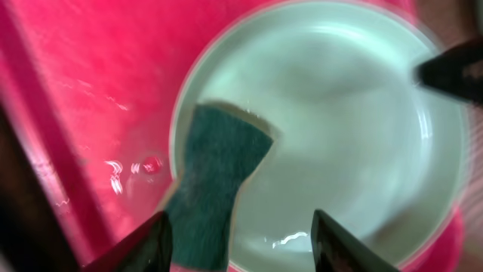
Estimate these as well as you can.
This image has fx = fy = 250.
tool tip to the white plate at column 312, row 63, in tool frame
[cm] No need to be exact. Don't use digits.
Five centimetres right / four centimetres up / eleven centimetres forward.
